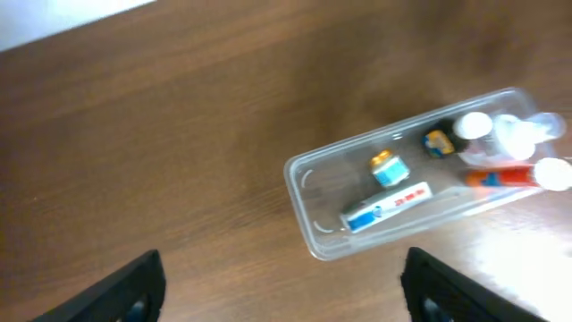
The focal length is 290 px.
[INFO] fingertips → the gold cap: 354 mm.
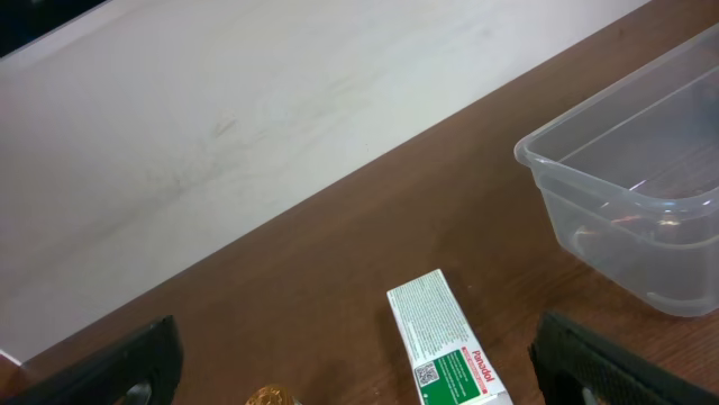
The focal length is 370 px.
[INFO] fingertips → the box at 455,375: 165 mm.
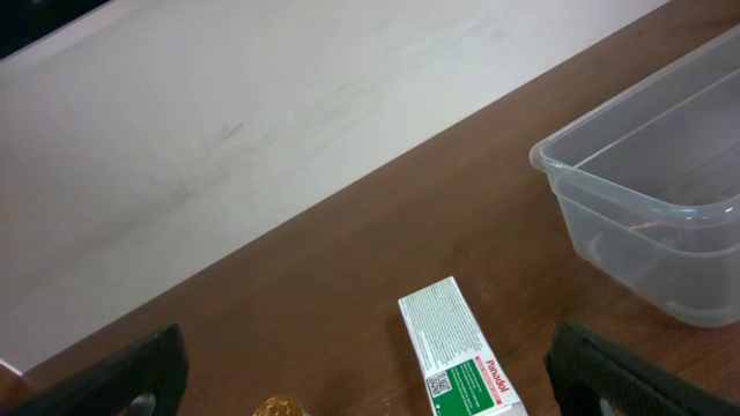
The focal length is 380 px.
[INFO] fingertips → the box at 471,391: 164 mm.
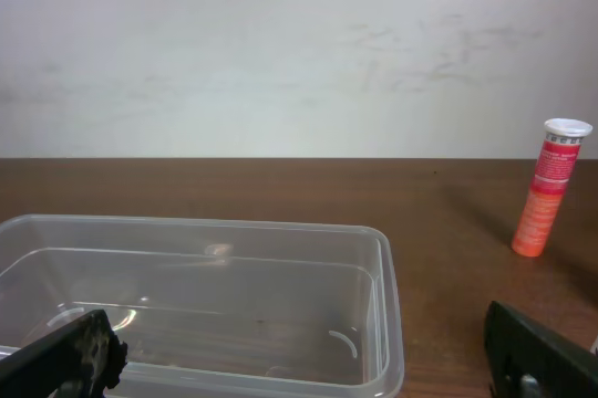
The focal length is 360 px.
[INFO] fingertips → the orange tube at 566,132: 329 mm.
